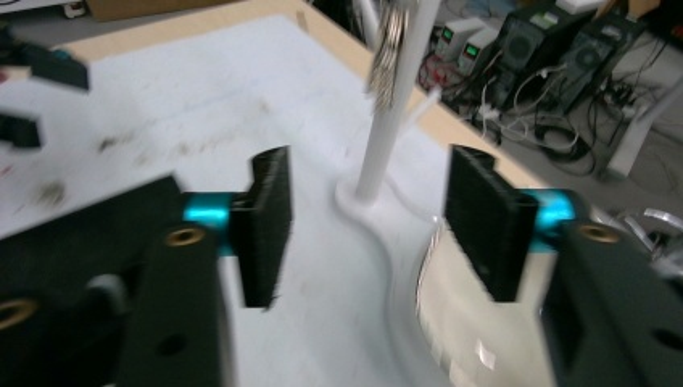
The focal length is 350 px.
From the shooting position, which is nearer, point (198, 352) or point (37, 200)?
point (198, 352)

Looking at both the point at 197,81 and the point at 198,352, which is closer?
the point at 198,352

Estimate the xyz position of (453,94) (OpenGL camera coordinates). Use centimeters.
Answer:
(48.8, 42.8, -151.8)

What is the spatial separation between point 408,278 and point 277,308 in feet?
0.332

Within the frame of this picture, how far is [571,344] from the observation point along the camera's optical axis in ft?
0.210

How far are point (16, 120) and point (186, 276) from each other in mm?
215

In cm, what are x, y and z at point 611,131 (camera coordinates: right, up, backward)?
(115.1, 26.2, -147.9)

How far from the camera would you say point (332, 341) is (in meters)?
0.250

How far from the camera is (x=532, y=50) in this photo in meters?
1.277

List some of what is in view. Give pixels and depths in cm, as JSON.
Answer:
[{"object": "white stand", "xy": [387, 136], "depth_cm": 25.0}]

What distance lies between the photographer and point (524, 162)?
1327mm

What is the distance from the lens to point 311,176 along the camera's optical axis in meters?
0.339

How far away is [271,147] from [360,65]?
19.0 centimetres

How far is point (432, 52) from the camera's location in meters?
1.694

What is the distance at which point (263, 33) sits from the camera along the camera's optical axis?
48.3 centimetres

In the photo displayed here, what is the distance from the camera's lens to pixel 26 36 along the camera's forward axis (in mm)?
1404

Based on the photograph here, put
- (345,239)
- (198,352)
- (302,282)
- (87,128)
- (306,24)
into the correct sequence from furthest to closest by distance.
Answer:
(306,24)
(87,128)
(345,239)
(302,282)
(198,352)

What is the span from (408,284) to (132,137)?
297 mm
